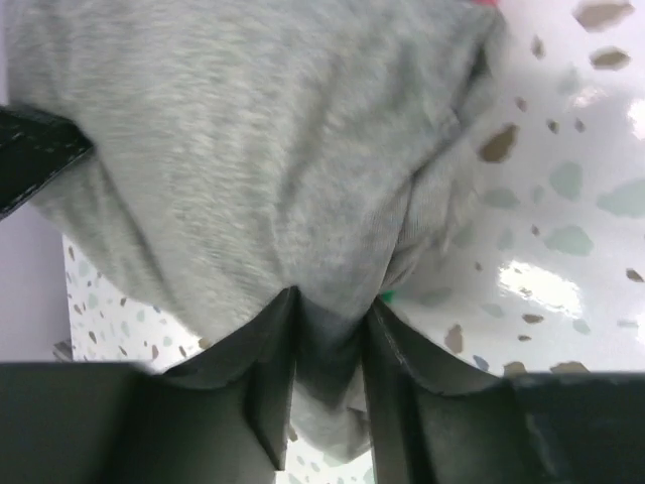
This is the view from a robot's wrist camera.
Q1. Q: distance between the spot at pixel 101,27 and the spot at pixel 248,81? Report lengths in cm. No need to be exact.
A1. Roughly 9 centimeters.

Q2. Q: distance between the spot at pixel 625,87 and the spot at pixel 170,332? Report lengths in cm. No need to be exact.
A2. Roughly 43 centimeters.

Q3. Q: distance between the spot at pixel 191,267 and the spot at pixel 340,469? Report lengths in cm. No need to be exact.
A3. Roughly 25 centimeters.

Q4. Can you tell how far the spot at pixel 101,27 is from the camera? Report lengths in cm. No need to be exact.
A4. Roughly 18 centimeters.

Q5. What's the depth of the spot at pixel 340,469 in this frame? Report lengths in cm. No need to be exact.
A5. Roughly 35 centimeters.

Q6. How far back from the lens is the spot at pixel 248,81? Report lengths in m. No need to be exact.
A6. Roughly 0.15 meters.

